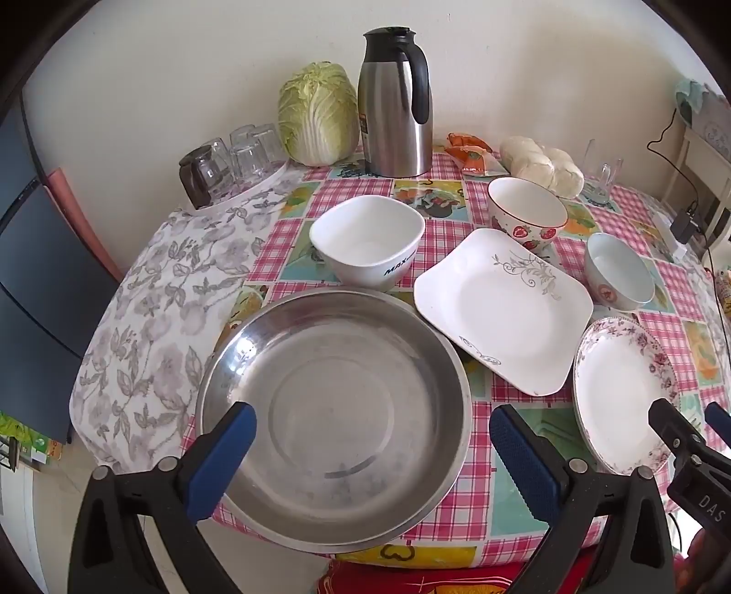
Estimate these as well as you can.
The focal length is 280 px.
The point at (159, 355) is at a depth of 29.3 centimeters.
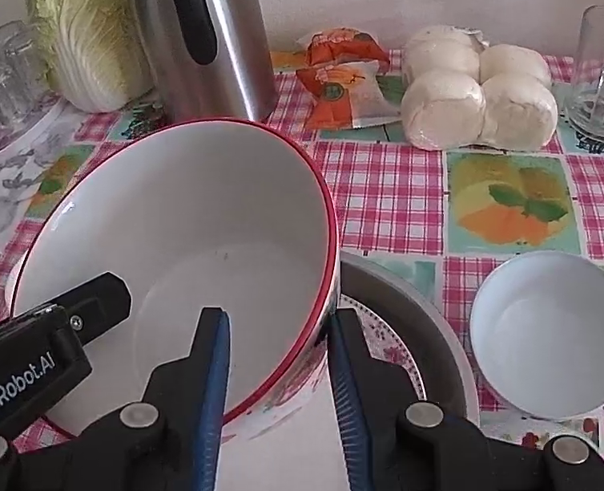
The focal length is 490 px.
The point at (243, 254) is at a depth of 18.3 centimeters.
